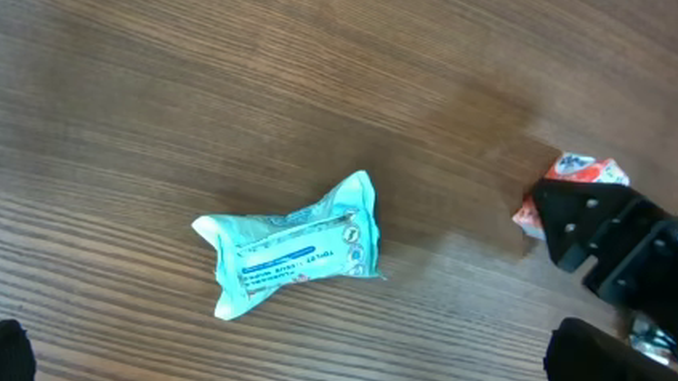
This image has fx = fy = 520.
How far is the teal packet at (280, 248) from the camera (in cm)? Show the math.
Real size ≈ 10.9 cm
Edges: (216, 267), (375, 222)
Apparent size = sqrt((375 - 216)^2 + (267 - 222)^2) = 165 px
Distance from the camera = focal length * real size / apparent size = 520 * 10.9 / 165 = 34.4 cm
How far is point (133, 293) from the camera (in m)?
0.355
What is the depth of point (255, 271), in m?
0.332
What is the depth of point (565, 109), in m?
0.430
